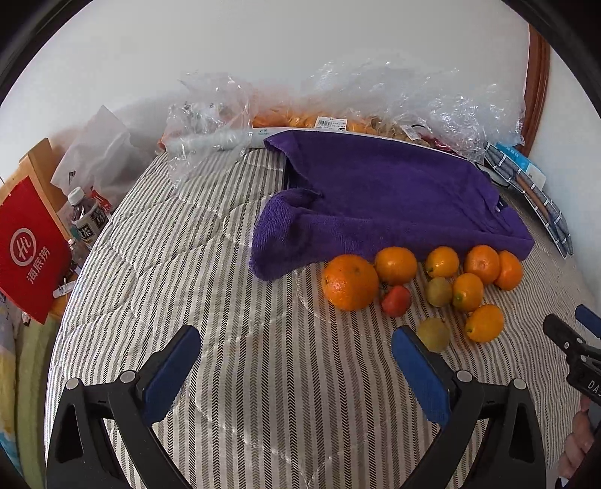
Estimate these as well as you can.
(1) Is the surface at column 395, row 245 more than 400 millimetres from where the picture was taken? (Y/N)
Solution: N
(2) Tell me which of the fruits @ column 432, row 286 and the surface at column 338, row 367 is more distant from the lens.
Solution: fruits @ column 432, row 286
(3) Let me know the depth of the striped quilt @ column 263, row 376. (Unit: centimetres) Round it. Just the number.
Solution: 13
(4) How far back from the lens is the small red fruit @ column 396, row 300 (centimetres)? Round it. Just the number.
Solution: 15
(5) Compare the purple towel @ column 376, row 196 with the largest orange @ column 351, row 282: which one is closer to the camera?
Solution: largest orange
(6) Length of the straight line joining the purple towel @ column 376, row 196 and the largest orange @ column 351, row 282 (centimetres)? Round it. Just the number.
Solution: 15
